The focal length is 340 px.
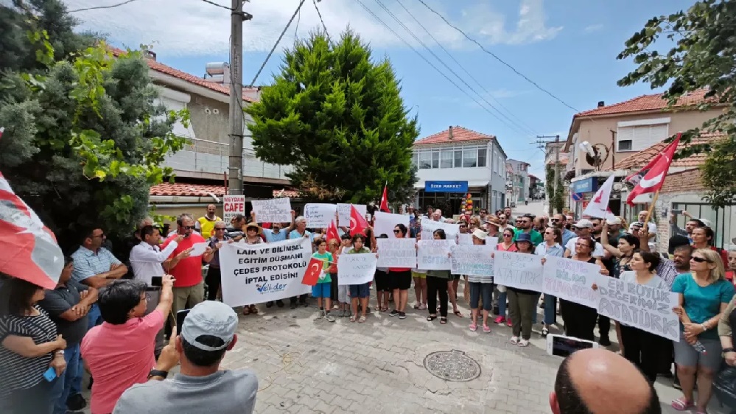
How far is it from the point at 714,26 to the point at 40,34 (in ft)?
25.2

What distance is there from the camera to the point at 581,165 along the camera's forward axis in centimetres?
2217

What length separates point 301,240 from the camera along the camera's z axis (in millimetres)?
6820

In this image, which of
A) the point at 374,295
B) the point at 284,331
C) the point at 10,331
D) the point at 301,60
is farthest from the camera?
the point at 301,60

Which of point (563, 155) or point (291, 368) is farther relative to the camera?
point (563, 155)

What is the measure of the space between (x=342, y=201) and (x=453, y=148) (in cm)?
1880

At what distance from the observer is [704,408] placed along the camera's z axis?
12.0 feet

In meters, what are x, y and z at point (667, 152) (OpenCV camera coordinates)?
(4.46, -0.81, 5.09)

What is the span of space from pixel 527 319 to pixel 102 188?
6248 mm

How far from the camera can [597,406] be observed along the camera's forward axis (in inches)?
43.1

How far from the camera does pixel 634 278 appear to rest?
423 cm

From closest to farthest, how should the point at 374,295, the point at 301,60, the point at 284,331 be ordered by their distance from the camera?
the point at 284,331 → the point at 374,295 → the point at 301,60

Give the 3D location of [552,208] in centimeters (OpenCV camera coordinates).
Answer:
(1822, 11, 3384)

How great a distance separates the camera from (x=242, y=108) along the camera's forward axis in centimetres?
823

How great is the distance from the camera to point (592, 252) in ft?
18.5

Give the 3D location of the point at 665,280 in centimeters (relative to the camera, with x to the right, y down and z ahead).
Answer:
(370, 91, 426)

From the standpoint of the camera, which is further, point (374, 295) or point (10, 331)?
point (374, 295)

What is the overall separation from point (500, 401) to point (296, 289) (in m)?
4.15

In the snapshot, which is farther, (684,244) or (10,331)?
(684,244)

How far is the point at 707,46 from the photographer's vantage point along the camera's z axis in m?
4.02

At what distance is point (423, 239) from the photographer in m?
6.99

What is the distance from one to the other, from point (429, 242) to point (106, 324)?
507 cm

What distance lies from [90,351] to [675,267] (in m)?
5.99
